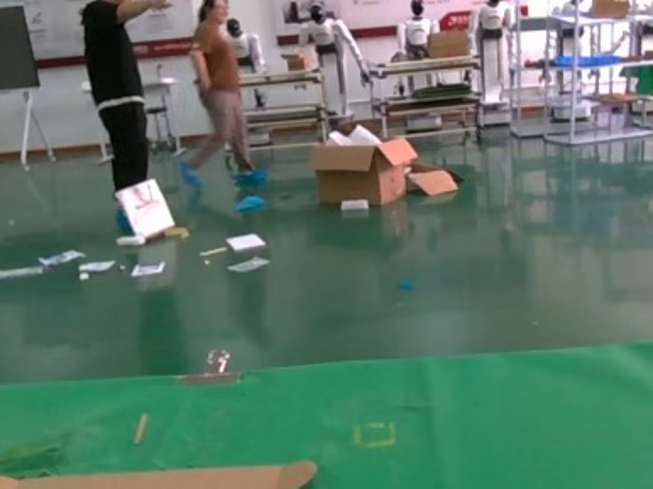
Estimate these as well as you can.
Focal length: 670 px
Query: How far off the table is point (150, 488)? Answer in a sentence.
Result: It's 0.0 centimetres up.
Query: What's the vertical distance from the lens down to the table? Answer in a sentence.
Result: The camera is at 33.9 centimetres.
